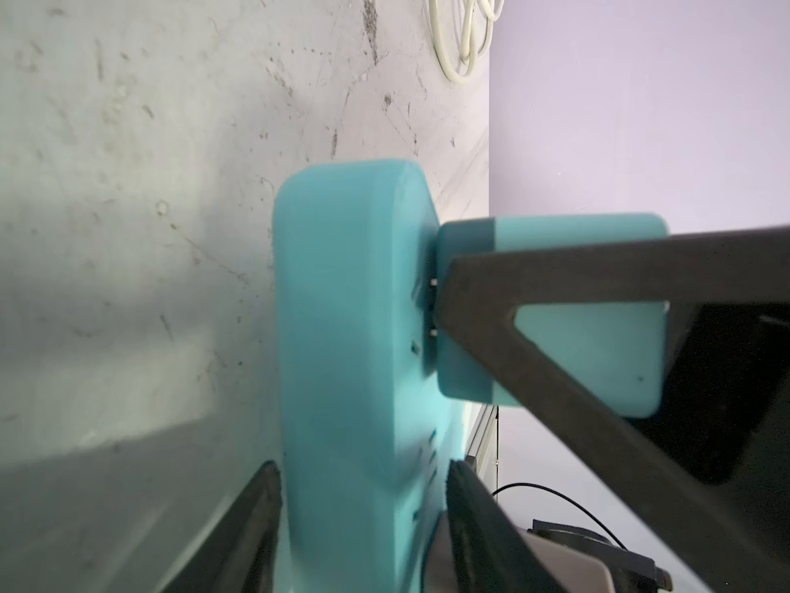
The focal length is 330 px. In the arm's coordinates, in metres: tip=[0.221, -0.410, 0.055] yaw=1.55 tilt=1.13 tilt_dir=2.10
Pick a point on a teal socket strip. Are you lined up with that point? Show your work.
Teal socket strip: pixel (344, 334)
Spot straight below the gripper: (266, 454)
Gap right in the image ≈ -0.025 m (as if seen from straight overhead; perspective puts the point's pixel right of the landing spot)
Gap up in the image ≈ 0.042 m
Image right, in the arm's axes = (cos(yaw), sin(yaw)) = (cos(1.55), sin(1.55)) = (0.021, 1.000)
Image up, in the arm's axes = (-sin(yaw), cos(yaw)) = (-1.000, 0.021)
Move = gap right * image right + gap up * image up = -0.025 * (0.021, 1.000) + 0.042 * (-1.000, 0.021) = (-0.043, -0.024) m
Target = tip + move = (0.221, -0.410) + (-0.043, -0.024) = (0.178, -0.434) m
Distance to move = sqrt((-0.043)^2 + (-0.024)^2) = 0.049 m
Lined up (within 0.02 m)? 0.049 >= 0.02, so no
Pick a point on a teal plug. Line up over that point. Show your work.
Teal plug: pixel (580, 344)
Spot straight below the gripper: (266, 454)
Gap right in the image ≈ -0.004 m
Gap up in the image ≈ 0.040 m
Image right, in the arm's axes = (cos(yaw), sin(yaw)) = (cos(1.55), sin(1.55)) = (0.021, 1.000)
Image up, in the arm's axes = (-sin(yaw), cos(yaw)) = (-1.000, 0.021)
Move = gap right * image right + gap up * image up = -0.004 * (0.021, 1.000) + 0.040 * (-1.000, 0.021) = (-0.040, -0.003) m
Target = tip + move = (0.221, -0.410) + (-0.040, -0.003) = (0.181, -0.413) m
Distance to move = sqrt((-0.040)^2 + (-0.003)^2) = 0.040 m
Lined up before the move (within 0.02 m)? 0.040 >= 0.02, so no
